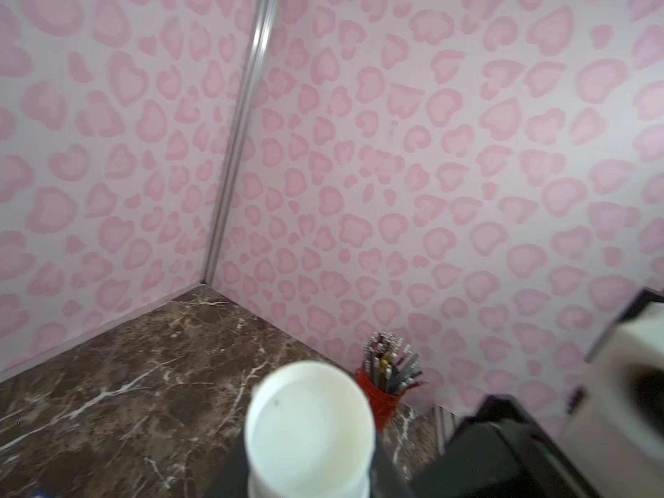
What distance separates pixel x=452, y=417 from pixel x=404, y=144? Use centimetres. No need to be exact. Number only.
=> 64
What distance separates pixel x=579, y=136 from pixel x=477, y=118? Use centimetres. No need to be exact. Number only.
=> 18
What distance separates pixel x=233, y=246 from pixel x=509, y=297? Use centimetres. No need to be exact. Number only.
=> 72
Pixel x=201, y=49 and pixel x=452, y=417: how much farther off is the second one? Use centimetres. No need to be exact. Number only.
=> 18
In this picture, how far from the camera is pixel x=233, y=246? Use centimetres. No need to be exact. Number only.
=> 83
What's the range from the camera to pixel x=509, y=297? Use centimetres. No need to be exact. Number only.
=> 66
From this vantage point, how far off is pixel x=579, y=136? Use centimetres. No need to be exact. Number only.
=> 58
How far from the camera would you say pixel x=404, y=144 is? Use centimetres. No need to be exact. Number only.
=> 66
